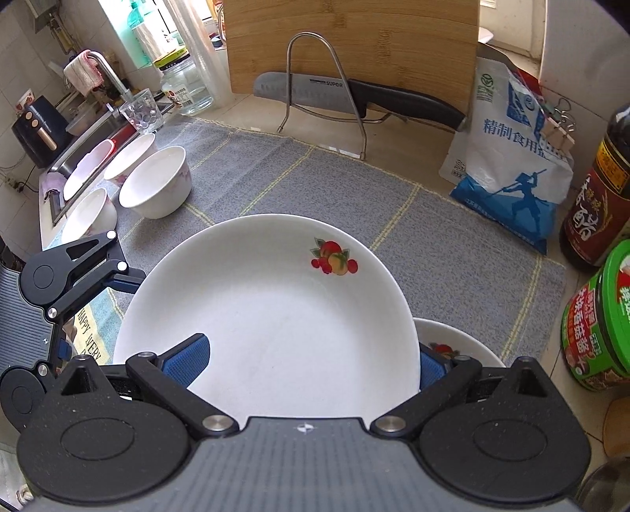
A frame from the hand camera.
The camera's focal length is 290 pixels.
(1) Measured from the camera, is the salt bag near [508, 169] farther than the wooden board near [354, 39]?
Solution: no
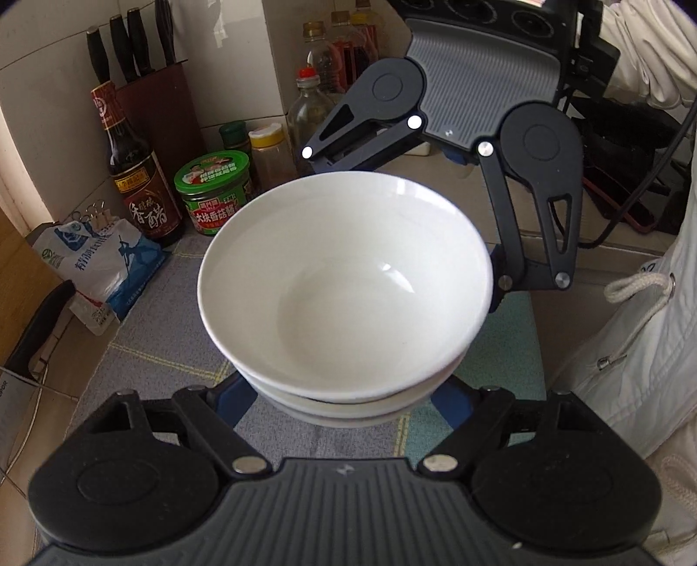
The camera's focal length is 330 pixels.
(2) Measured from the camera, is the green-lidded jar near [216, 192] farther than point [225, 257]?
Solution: yes
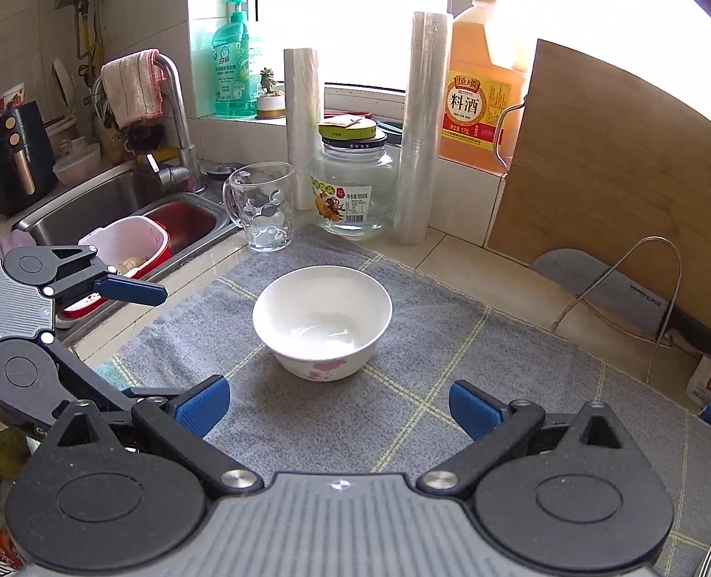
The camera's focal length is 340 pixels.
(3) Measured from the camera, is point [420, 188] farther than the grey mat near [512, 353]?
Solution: yes
